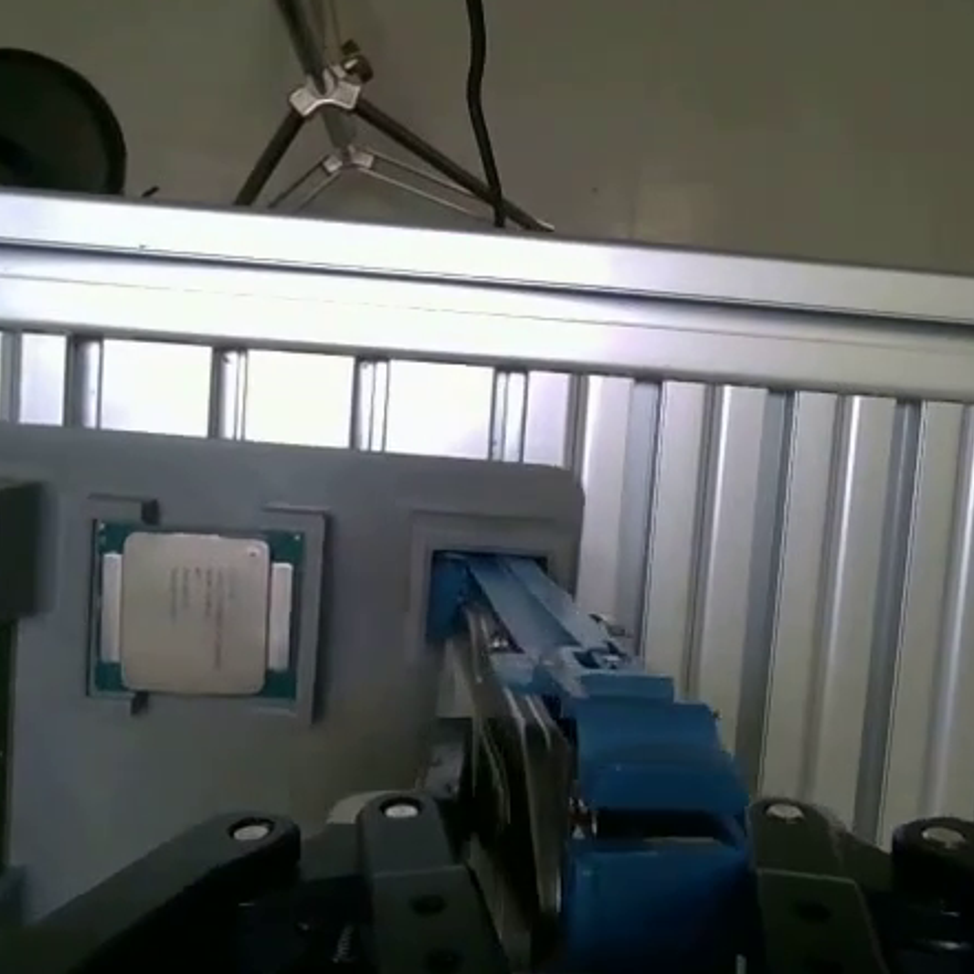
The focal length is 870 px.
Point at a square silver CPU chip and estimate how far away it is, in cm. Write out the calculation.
Location: (195, 619)
Opposite edges: (191, 694), (197, 535)
Size in the image = √((197 − 191)² + (694 − 535)²) = 159 px
True size ≈ 4.3 cm
Distance from the camera = focal length × true size / size in the image = 870 × 4.3 / 159 = 23.5 cm
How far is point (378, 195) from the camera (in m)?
0.987
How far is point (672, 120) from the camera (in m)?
1.068
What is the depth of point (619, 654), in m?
0.137
